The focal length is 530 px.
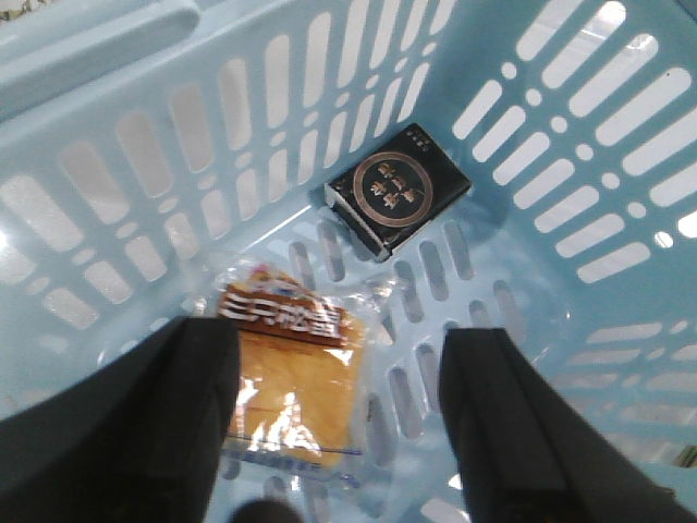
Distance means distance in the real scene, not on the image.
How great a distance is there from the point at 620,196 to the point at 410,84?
0.408 ft

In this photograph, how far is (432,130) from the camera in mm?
342

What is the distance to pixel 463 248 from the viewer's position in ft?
1.113

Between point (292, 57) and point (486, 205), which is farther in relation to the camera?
point (486, 205)

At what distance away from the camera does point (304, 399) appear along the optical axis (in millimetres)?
253

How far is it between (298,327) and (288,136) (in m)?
0.090

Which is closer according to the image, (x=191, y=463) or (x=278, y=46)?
(x=191, y=463)

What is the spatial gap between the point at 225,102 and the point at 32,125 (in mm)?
69

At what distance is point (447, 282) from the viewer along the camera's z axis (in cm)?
33.0

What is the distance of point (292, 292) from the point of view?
253mm

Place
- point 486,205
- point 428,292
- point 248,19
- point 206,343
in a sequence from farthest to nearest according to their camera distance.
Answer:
point 486,205 > point 428,292 > point 248,19 > point 206,343

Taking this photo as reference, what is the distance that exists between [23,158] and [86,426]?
0.109 m

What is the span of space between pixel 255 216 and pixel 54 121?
155mm

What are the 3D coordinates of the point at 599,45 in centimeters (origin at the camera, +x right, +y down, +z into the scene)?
(11.0, -8.5, 23.8)

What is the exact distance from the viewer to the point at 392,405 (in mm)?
301

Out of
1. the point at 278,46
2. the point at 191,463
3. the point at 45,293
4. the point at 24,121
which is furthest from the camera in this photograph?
the point at 45,293

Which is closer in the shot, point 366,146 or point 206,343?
point 206,343

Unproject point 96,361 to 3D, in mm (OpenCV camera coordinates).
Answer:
(-131, 64, 279)

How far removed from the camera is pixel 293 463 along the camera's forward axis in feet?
0.817

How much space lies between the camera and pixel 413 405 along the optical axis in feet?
0.993

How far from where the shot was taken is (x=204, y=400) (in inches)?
3.53

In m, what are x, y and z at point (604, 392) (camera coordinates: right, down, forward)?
(0.131, 0.080, 0.276)

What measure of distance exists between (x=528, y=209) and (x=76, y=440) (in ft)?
0.977
